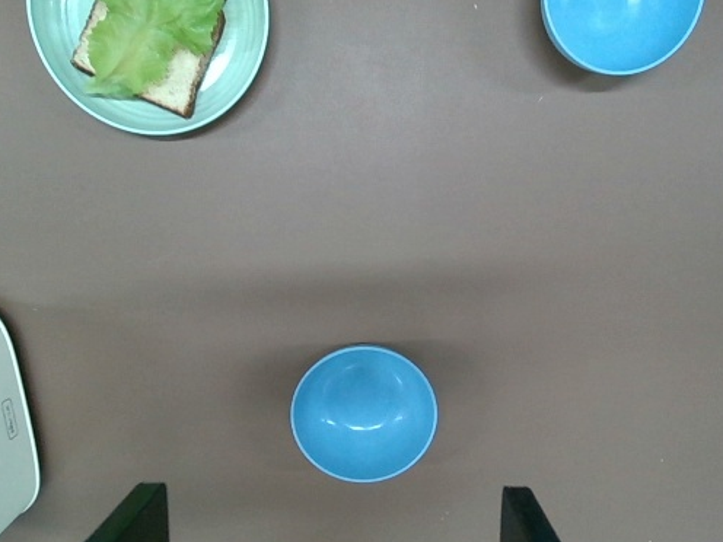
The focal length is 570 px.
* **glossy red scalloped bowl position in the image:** Not in the image
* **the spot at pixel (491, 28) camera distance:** 0.506 metres
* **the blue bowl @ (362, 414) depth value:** 0.560 metres
